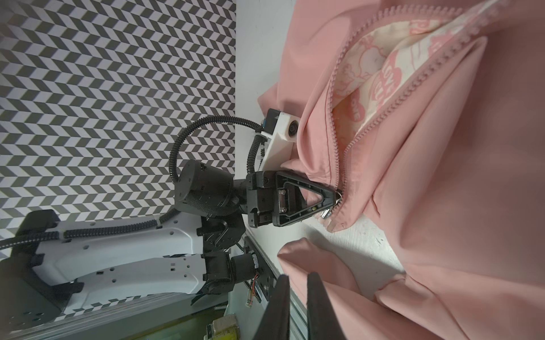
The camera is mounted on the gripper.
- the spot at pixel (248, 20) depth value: 56.1 centimetres
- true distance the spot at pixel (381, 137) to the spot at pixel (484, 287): 11.0 centimetres
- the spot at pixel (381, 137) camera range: 14.2 centimetres
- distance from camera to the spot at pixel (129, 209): 60.5 centimetres
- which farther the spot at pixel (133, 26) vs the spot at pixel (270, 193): The spot at pixel (133, 26)
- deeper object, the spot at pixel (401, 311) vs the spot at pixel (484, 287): The spot at pixel (401, 311)
